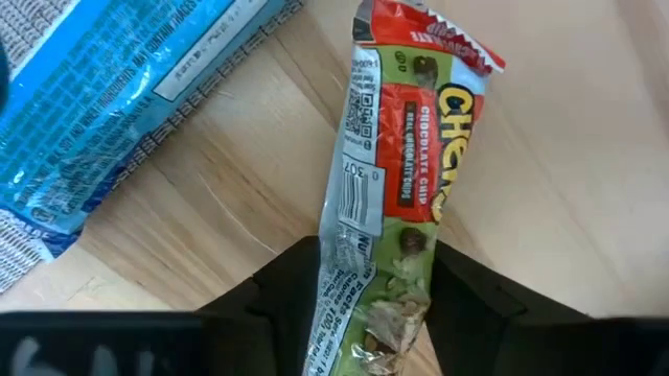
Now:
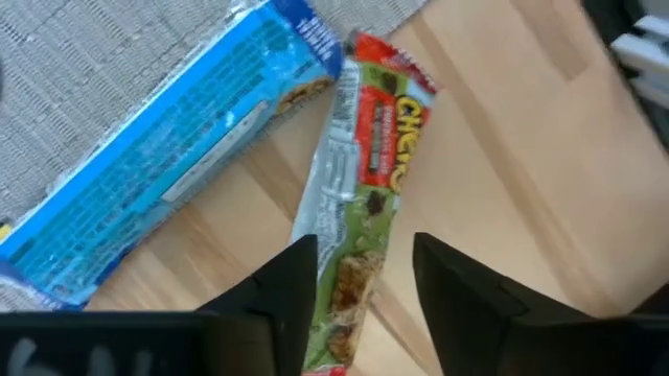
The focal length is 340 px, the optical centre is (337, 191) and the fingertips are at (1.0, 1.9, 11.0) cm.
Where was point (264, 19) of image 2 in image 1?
out of view
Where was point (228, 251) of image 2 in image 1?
[254, 173]
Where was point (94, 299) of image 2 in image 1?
[90, 226]
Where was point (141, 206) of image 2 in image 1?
[129, 103]
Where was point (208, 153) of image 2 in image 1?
[214, 24]
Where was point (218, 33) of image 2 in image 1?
out of view
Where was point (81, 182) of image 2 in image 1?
[43, 65]
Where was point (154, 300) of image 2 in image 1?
[167, 231]
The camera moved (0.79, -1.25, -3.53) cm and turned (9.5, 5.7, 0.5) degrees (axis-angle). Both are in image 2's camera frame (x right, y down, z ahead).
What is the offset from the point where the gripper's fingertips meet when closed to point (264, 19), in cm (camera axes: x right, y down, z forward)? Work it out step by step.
Match in image 1: out of view, so can't triangulate
Depth ≈ 11.1 cm
Right of the camera = (x − centre x) × depth ÷ focal length = (264 − 337) × 11.1 ÷ 340 = -2.4 cm
Down from the camera = (y − centre y) × depth ÷ focal length = (19 − 191) × 11.1 ÷ 340 = -5.6 cm
Offset = (right, down, depth) − fingertips = (-2.4, -5.6, 11.1) − (1.0, 1.9, 11.0) = (-3.4, -7.5, 0.1) cm
Between the fingers? no
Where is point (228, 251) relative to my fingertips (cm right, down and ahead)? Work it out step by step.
Match in image 1: (254, 173)
Lens distortion: small
Without the rotation = (254, 173) rotated by (-9.5, -5.7, -0.5) degrees = (217, 231)
Disparity in y = 231 − 251 = -20 px
Pixels from centre = 231 − 191 = 40 px
Depth = (focal length × move down − pixels from centre × move ahead) ÷ disparity = (340 × (-1.25) − 40 × (-3.53)) ÷ (-20) = (-425 − (-141.2)) ÷ (-20) = -283.8 ÷ (-20) = 14.2 cm
Right of the camera = (x − centre x) × depth ÷ focal length = (228 − 337) × 14.2 ÷ 340 = -4.6 cm
Down from the camera = (y − centre y) × depth ÷ focal length = (251 − 191) × 14.2 ÷ 340 = 2.5 cm
Offset = (right, down, depth) − fingertips = (-4.6, 2.5, 14.2) − (1.0, 1.9, 11.0) = (-5.6, 0.6, 3.2) cm
Between the fingers? no
